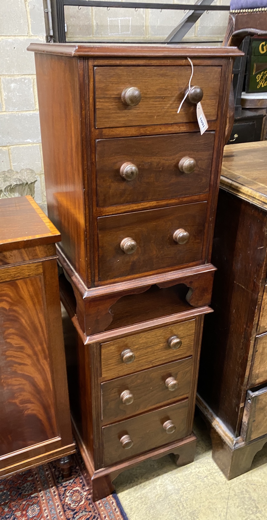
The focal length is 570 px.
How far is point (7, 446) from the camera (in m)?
1.391
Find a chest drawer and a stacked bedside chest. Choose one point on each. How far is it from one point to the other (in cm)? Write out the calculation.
Chest drawer: pixel (153, 94), depth ≈ 109.5 cm
Stacked bedside chest: pixel (132, 237), depth ≈ 119.9 cm
Offset in the image plane ≈ 27.2 cm
Depth offset = 119.9 − 109.5 = 10.4 cm
Total distance = √(offset in the image plane² + depth offset²) = √(27.2² + 10.4²) = 29.1 cm
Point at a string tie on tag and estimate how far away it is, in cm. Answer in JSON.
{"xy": [189, 86], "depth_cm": 111.2}
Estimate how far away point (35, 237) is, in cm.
118.8
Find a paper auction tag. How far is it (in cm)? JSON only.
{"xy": [201, 118], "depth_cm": 115.0}
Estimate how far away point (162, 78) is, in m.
1.090
